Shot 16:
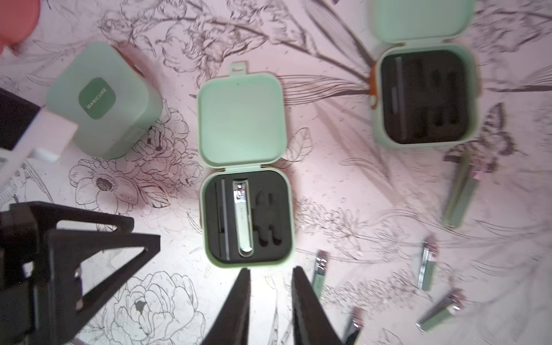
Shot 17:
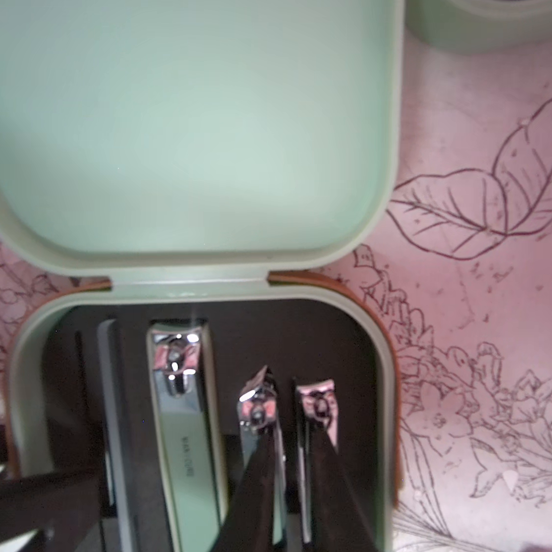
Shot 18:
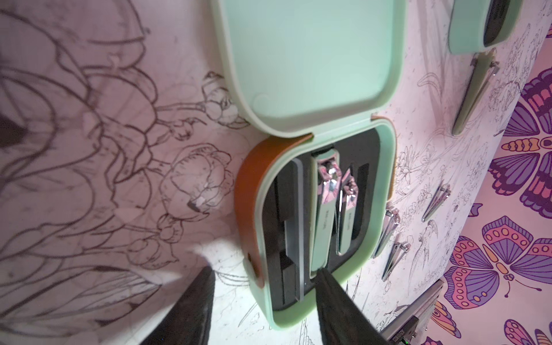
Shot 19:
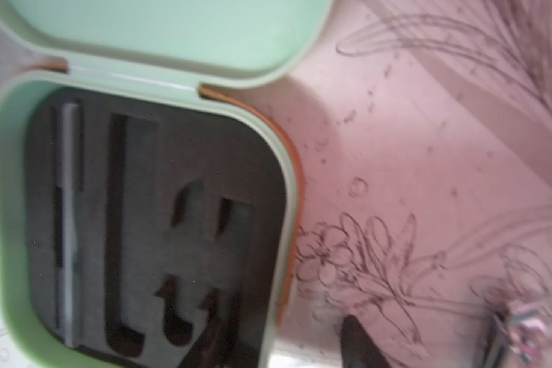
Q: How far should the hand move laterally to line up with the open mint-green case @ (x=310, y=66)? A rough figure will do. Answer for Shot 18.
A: Right: 2 cm
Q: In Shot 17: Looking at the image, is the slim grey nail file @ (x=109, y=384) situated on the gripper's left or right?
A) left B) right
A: A
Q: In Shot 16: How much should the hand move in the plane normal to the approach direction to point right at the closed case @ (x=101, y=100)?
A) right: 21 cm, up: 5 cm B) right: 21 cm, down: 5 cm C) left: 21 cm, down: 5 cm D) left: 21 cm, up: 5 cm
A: D
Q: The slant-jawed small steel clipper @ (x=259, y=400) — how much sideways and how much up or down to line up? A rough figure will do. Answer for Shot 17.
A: Left: 1 cm, up: 1 cm
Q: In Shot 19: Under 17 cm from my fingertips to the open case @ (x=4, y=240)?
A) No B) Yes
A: B
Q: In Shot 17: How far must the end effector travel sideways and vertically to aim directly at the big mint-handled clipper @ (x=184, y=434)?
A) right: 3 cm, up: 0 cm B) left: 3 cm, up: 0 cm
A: B
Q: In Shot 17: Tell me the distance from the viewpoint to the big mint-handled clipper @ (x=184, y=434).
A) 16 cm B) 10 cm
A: B
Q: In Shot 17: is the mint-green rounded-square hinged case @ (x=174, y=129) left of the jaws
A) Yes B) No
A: A
